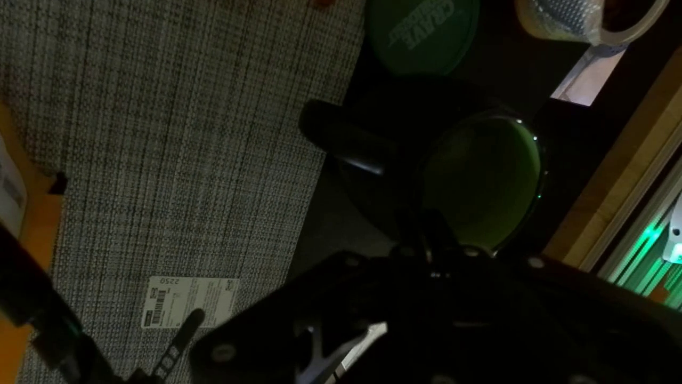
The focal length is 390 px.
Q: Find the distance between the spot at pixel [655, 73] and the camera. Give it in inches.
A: Roughly 17.8 in.
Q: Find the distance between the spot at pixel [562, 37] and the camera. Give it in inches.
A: Roughly 11.0 in.
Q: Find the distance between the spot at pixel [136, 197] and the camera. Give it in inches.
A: Roughly 9.5 in.
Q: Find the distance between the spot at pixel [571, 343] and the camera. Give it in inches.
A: Roughly 3.1 in.
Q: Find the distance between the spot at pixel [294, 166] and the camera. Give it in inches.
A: Roughly 10.8 in.
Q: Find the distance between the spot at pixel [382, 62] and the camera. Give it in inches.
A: Roughly 10.4 in.
